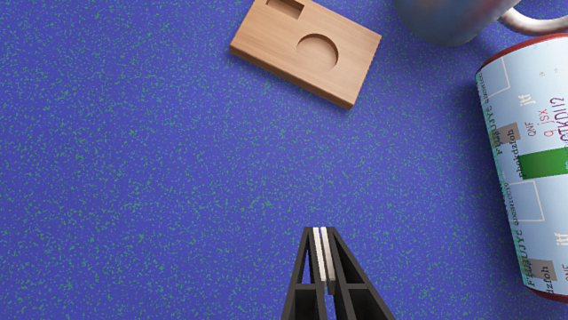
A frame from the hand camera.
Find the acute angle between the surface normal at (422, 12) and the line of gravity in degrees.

90

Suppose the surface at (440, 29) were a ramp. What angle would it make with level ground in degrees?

90

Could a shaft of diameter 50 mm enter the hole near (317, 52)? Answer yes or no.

No.

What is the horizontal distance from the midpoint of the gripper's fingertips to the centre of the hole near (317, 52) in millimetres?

105

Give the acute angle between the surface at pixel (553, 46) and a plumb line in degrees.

65

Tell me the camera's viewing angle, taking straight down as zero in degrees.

15

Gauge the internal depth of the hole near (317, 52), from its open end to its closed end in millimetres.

4

